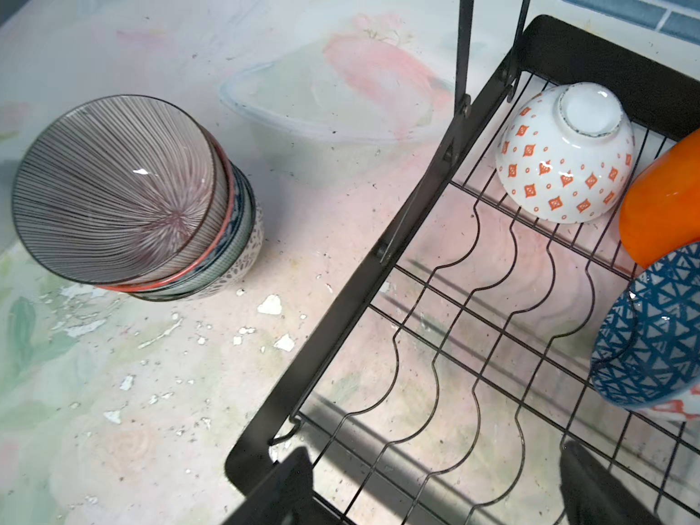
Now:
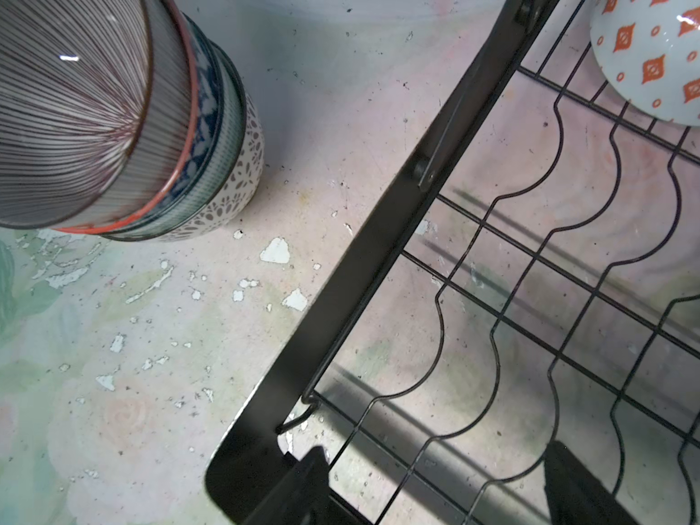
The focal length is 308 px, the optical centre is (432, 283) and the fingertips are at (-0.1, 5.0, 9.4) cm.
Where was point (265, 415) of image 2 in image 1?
[261, 428]
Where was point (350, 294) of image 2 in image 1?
[329, 337]
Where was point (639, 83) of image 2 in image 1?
[524, 197]
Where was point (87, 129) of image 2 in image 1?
[130, 224]
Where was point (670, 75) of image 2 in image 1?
[539, 195]
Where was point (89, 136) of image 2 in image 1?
[131, 229]
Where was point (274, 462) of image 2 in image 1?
[265, 467]
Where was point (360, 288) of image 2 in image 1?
[337, 332]
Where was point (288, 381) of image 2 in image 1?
[279, 404]
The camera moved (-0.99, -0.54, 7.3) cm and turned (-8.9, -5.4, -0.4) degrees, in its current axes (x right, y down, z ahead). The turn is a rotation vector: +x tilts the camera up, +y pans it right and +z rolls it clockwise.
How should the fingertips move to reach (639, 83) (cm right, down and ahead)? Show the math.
In image 1: (524, 197)
Lens distortion: small
Without the rotation = (524, 197) rotated by (8.9, 5.4, 0.4) degrees = (564, 139)
Shift in x = 564 - 639 = -75 px
Pixels from centre = 564 - 432 = 132 px
Depth = (focal length · move right - pixels from centre · move ahead) / shift = (308 · (-0.99) - 132 · 7.3) / (-75) = (-304.92 - 963.6) / (-75) = -1268.52 / (-75) = 16.9 cm
Right of the camera ≈ 11.4 cm
Down from the camera ≈ -10.4 cm
Offset = (right, down, depth) - fingertips = (11.4, -10.4, 16.9) - (-0.1, 5.0, 9.4) = (11.5, -15.4, 7.5) cm
Is that point where the fingertips would close? no
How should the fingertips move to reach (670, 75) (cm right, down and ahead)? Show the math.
In image 1: (539, 195)
Lens distortion: small
Without the rotation = (539, 195) rotated by (8.9, 5.4, 0.4) degrees = (581, 136)
Shift in x = 581 - 670 = -89 px
Pixels from centre = 581 - 432 = 149 px
Depth = (focal length · move right - pixels from centre · move ahead) / shift = (308 · (-0.99) - 149 · 7.3) / (-89) = (-304.92 - 1087.7) / (-89) = -1392.62 / (-89) = 15.6 cm
Right of the camera ≈ 12.0 cm
Down from the camera ≈ -9.9 cm
Offset = (right, down, depth) - fingertips = (12.0, -9.9, 15.6) - (-0.1, 5.0, 9.4) = (12.1, -14.9, 6.2) cm
Is that point where the fingertips would close? no
